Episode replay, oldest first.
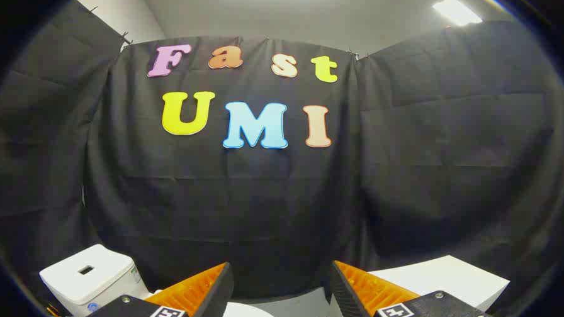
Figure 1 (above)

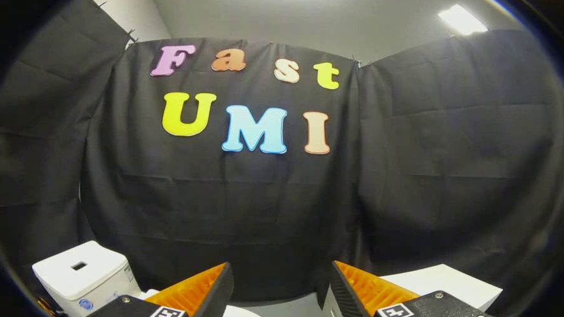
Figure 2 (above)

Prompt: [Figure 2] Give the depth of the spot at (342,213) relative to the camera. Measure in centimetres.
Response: 124.9

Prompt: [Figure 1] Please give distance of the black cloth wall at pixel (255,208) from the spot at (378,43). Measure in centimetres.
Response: 216.8

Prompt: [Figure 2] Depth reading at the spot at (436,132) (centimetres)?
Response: 83.5

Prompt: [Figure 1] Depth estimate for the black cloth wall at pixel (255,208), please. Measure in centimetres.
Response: 112.4

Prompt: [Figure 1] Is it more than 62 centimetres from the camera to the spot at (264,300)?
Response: Yes

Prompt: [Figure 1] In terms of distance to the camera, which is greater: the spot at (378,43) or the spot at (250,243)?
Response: spot at (378,43)

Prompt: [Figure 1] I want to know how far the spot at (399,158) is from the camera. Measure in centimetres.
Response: 100.0

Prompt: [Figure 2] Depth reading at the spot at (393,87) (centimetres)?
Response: 119.4

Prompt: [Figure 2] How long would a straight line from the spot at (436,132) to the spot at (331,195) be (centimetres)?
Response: 79.2

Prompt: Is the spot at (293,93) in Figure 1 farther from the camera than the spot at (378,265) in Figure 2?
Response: Yes

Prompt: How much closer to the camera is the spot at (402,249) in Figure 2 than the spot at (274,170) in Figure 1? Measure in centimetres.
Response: 37.2

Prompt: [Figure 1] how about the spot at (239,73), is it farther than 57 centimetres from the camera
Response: Yes

